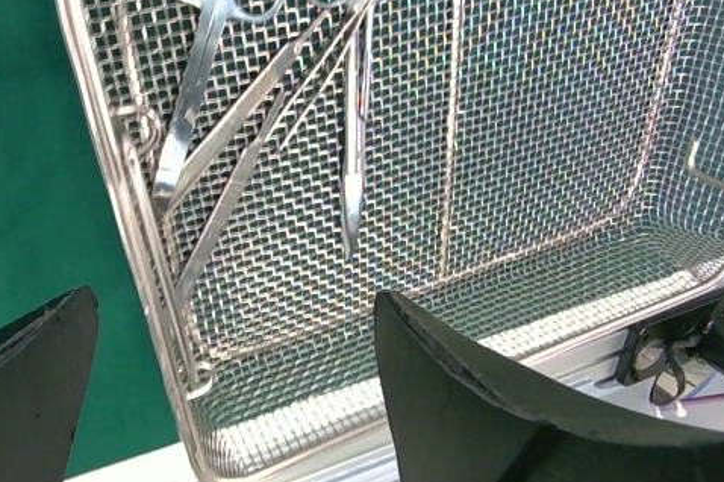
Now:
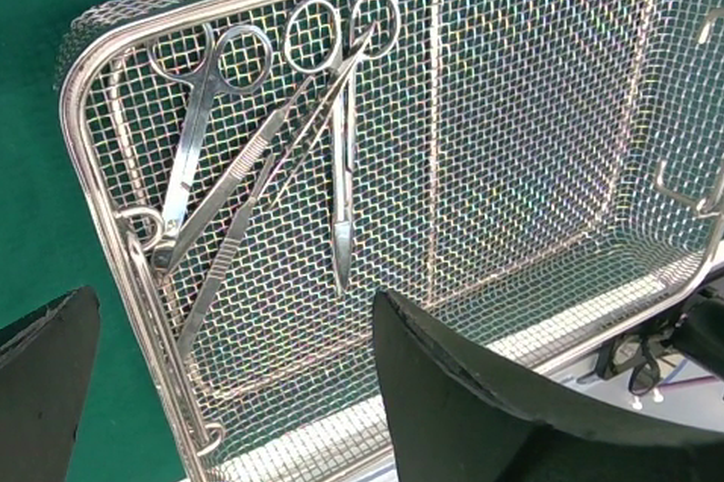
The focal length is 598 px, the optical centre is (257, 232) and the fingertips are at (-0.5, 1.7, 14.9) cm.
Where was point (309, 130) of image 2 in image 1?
[321, 70]
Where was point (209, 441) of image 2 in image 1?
[199, 384]
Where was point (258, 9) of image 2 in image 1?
out of view
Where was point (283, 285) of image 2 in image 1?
[289, 239]
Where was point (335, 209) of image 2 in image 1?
[346, 161]
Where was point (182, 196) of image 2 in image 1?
[187, 128]
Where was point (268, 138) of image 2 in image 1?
[279, 75]
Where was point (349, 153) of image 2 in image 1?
[362, 101]
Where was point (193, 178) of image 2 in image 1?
[199, 109]
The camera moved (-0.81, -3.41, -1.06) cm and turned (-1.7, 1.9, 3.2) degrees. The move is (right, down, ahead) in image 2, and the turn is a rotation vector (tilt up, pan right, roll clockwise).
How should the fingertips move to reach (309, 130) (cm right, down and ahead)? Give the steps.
Match in image 1: (321, 70)
Lens distortion: small
Corrected for the turn = (321, 70) rotated by (1.7, -1.9, -3.2) degrees = (292, 48)
Parallax in y = 48 - 130 = -82 px
Pixels from centre = 48 - 232 = -184 px
Depth = (focal length * move down - pixels from centre * move ahead) / parallax = (598 * (-3.41) - (-184) * (-1.06)) / (-82) = (-2039.18 - 195.04) / (-82) = -2234.22 / (-82) = 27.2 cm
Right of the camera = (x - centre x) * depth / focal length = (309 - 257) * 27.2 / 598 = 2.4 cm
Down from the camera = (y - centre y) * depth / focal length = (130 - 232) * 27.2 / 598 = -4.6 cm
Offset = (right, down, depth) - fingertips = (2.4, -4.6, 27.2) - (-0.5, 1.7, 14.9) = (2.9, -6.3, 12.3) cm
Would closing now pinch that exact spot? no
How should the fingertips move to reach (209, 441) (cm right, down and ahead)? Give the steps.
Match in image 1: (199, 384)
Lens distortion: small
Corrected for the turn = (199, 384) rotated by (1.7, -1.9, -3.2) degrees = (187, 369)
Parallax in y = 369 - 441 = -72 px
Pixels from centre = 369 - 232 = 137 px
Depth = (focal length * move down - pixels from centre * move ahead) / parallax = (598 * (-3.41) - 137 * (-1.06)) / (-72) = (-2039.18 - (-145.22)) / (-72) = -1893.96 / (-72) = 26.3 cm
Right of the camera = (x - centre x) * depth / focal length = (209 - 257) * 26.3 / 598 = -2.1 cm
Down from the camera = (y - centre y) * depth / focal length = (441 - 232) * 26.3 / 598 = 9.2 cm
Offset = (right, down, depth) - fingertips = (-2.1, 9.2, 26.3) - (-0.5, 1.7, 14.9) = (-1.6, 7.5, 11.4) cm
Would closing now pinch that exact spot? no
